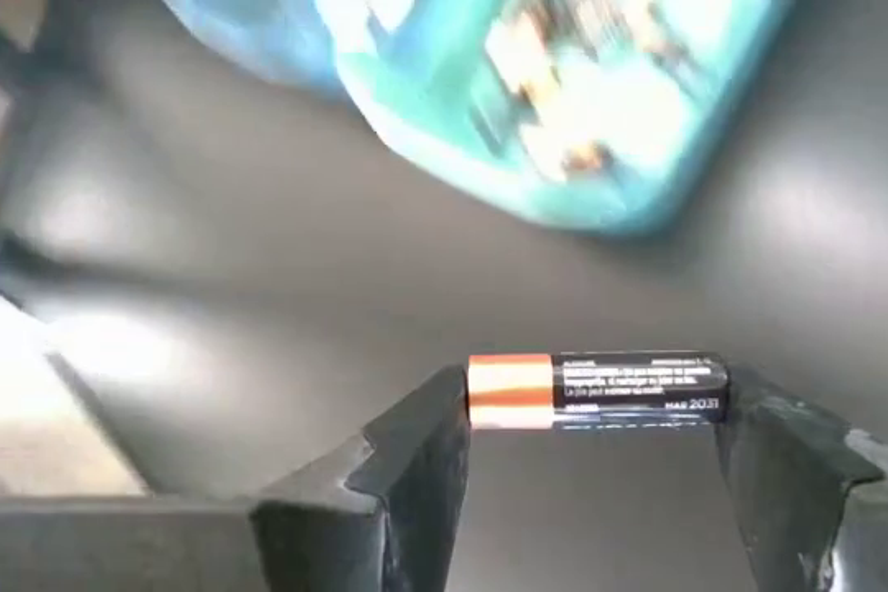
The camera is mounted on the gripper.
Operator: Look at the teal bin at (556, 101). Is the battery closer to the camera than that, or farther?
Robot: closer
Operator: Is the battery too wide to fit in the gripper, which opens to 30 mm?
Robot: Nope
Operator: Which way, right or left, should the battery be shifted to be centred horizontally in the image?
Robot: left
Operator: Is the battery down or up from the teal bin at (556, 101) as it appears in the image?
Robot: down
